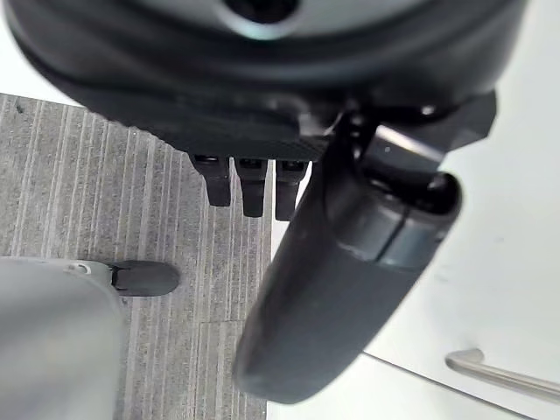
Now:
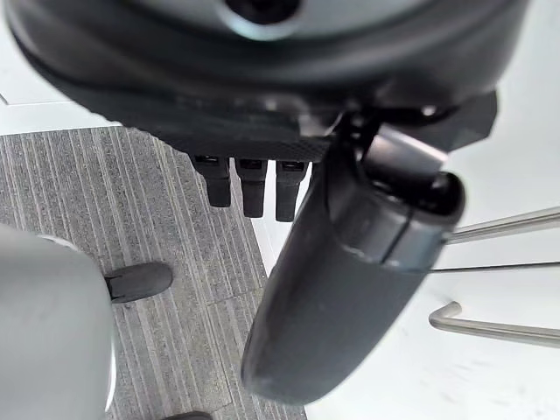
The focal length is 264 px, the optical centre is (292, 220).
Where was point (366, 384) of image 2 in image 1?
out of view
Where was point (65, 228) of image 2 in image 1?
[93, 207]
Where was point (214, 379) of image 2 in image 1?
[183, 403]
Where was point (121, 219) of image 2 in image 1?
[149, 213]
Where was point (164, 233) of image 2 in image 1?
[184, 237]
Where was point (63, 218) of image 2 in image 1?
[96, 196]
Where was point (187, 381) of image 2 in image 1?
[156, 396]
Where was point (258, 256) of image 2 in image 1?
hidden
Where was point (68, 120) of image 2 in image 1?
hidden
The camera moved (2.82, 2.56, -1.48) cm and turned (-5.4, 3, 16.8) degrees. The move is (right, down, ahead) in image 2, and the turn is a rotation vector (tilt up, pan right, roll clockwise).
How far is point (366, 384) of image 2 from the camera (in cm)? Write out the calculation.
Same point in image 1: out of view, so can't triangulate
Estimated depth ≈ 41.9 cm
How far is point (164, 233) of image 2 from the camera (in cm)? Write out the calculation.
Same point in image 1: (184, 237)
Lens distortion: small
Without the rotation = (184, 237) rotated by (5.4, -3, -16.8) degrees = (175, 246)
Parallax in y = 246 - 233 = 13 px
Pixels from centre = 246 - 220 = 26 px
Depth = (focal length · move down - pixels from centre · move ahead) / parallax = (264 · 2.56 - 26 · (-1.48)) / 13 = (675.84 - (-38.48)) / 13 = 714.32 / 13 = 54.9 cm
